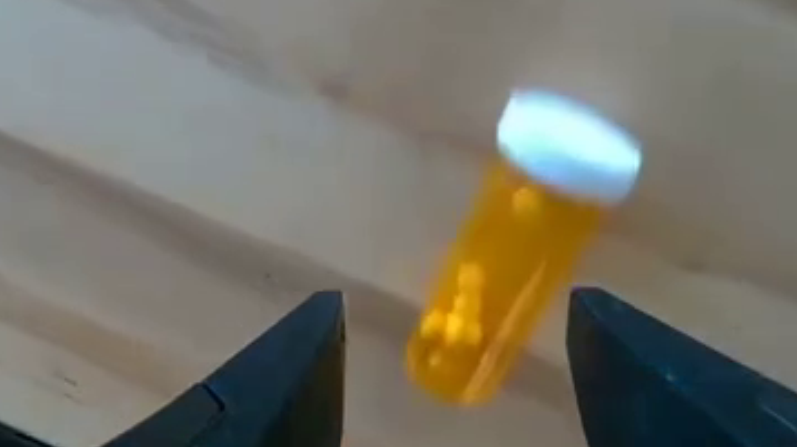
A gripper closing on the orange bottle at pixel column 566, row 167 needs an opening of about 26 mm.
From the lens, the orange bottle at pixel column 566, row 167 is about 146 mm away.
